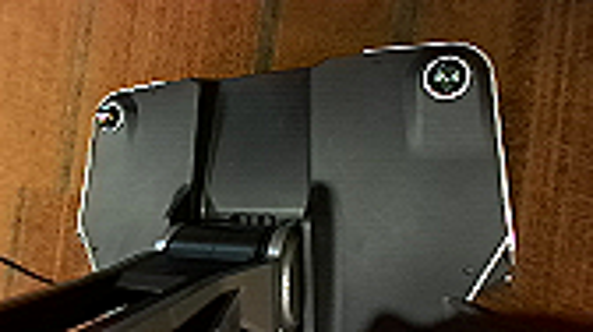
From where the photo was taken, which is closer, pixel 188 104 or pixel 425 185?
pixel 425 185

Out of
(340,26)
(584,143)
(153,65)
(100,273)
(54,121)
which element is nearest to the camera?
(100,273)

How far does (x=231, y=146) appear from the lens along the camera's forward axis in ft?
1.665

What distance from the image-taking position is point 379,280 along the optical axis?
37.7cm

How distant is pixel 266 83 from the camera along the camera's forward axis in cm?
51.5

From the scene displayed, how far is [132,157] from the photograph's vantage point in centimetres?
53.2

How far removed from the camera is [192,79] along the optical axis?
1.708 ft

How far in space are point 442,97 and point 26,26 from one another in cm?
131.8

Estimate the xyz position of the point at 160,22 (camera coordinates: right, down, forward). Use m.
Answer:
(-0.368, -0.389, 0.867)

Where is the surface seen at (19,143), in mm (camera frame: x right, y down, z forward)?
(-898, -74, 1034)

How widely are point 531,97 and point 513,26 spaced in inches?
5.59

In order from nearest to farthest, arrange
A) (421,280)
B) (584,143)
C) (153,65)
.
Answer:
(421,280) < (584,143) < (153,65)

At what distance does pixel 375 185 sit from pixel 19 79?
1.245m

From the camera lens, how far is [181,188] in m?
0.492

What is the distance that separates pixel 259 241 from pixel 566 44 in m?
0.658

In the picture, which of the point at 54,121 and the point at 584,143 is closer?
the point at 584,143

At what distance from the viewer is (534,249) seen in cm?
58.4

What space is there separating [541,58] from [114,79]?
1027 millimetres

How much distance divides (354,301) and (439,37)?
1.816 ft

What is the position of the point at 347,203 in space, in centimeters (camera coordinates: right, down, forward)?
(6.5, 4.7, 39.9)

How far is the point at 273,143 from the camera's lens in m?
0.484

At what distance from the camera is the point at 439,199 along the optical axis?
0.378 metres
